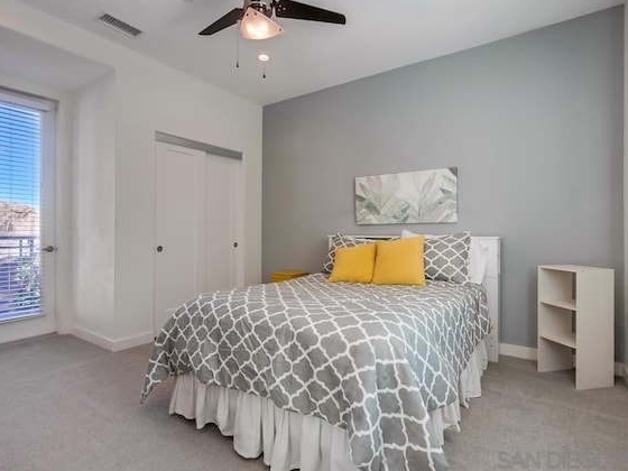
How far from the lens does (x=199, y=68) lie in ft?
11.8

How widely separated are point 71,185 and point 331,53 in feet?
9.72

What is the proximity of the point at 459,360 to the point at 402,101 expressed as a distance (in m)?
2.58

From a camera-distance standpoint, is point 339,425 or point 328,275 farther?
point 328,275

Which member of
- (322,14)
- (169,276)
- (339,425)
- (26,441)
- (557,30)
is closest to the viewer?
(339,425)

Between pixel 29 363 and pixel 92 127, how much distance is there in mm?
2160

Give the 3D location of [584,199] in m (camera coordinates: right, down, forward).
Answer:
(2.06, -0.28, 2.73)

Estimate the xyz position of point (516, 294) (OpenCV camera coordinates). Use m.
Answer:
(1.70, 0.49, 3.00)

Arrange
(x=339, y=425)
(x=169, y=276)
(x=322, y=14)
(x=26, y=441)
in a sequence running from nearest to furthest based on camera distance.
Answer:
(x=339, y=425) < (x=26, y=441) < (x=322, y=14) < (x=169, y=276)

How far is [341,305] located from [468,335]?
2.94 ft

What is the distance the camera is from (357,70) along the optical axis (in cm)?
362

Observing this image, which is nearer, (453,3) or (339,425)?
(339,425)

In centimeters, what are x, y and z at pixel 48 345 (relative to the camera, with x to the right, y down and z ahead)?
(-247, 103, 328)

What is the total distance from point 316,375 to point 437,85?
2.97m

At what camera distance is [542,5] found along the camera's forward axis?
2585 millimetres

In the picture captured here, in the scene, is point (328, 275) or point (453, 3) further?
point (328, 275)

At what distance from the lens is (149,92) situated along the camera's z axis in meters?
3.41

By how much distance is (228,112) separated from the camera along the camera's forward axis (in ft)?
13.8

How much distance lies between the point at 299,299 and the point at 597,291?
198 centimetres

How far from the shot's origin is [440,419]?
5.25ft

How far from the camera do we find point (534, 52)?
2.91 m

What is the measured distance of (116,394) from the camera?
2301 mm

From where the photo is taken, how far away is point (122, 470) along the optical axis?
157 cm
